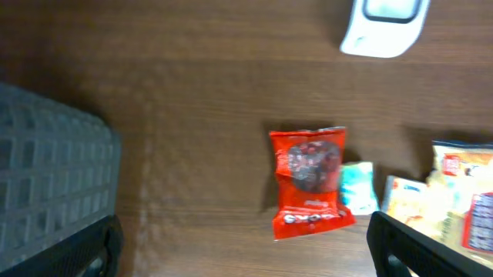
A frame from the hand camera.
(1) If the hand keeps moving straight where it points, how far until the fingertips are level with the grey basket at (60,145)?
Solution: roughly 6.5 inches
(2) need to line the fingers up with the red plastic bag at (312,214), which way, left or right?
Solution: right
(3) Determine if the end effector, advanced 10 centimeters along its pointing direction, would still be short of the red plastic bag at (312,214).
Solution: yep
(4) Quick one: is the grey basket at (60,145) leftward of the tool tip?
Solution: yep
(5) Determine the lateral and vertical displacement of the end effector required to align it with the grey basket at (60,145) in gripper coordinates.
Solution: 8.0 inches to the left and 2.0 inches down
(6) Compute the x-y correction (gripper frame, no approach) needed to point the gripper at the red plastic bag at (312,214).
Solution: 3.6 inches to the right and 7.2 inches down
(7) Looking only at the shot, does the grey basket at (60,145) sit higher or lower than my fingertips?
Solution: higher
